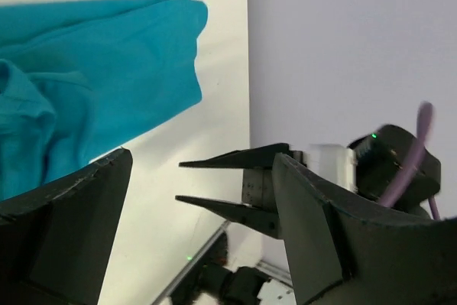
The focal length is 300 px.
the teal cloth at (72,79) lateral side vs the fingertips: left
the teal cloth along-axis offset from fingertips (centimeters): 12.8
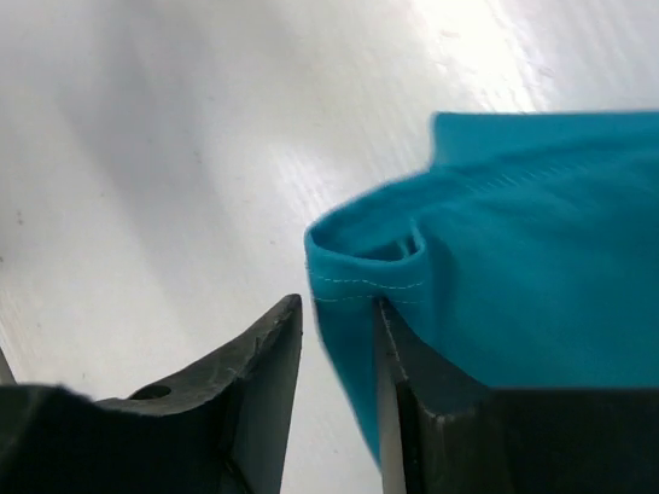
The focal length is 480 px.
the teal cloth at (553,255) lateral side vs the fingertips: right
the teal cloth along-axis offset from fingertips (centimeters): 1.6
